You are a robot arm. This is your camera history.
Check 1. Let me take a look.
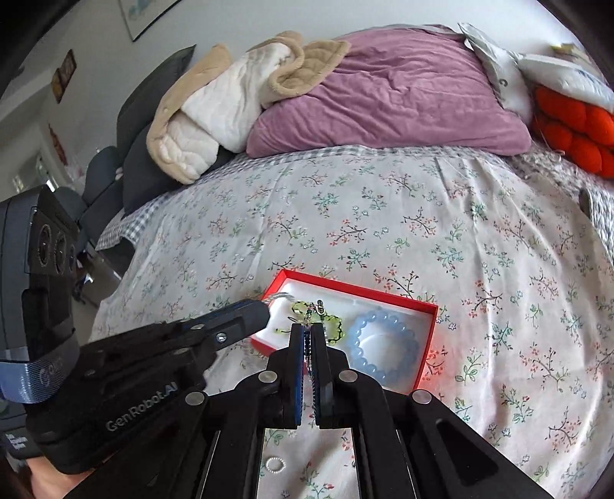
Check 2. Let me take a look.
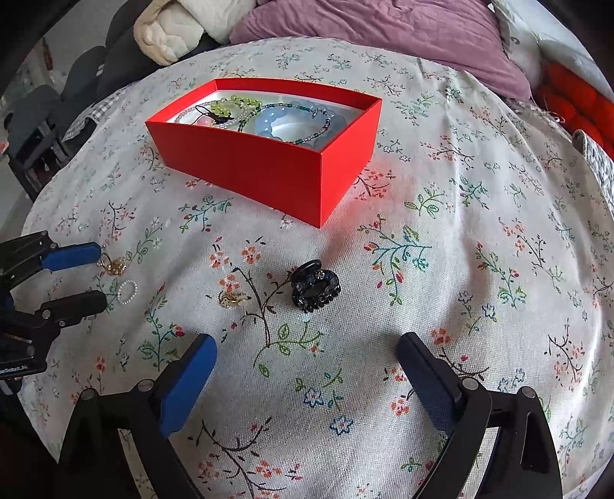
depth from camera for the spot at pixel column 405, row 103 0.212 meters, roughly.
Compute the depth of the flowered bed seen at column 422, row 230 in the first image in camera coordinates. Estimated at 0.315 meters.
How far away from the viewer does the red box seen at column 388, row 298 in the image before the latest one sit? 0.220 meters or so.
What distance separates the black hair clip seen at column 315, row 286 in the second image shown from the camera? I'd say 0.107 meters.
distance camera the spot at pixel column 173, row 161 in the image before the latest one The depth is 0.602 meters.
